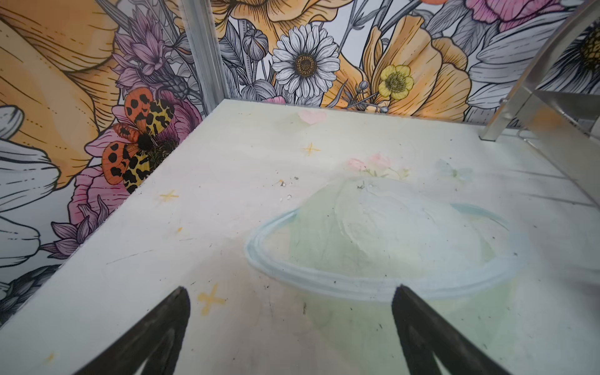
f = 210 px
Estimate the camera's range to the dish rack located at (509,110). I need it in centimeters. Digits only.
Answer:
28.7
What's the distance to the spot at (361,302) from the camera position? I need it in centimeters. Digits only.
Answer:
17.4
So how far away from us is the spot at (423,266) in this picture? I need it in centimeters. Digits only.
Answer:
19.4
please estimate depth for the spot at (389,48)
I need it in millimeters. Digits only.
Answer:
353
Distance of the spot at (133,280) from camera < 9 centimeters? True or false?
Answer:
false
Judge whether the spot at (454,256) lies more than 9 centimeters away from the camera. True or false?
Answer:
true
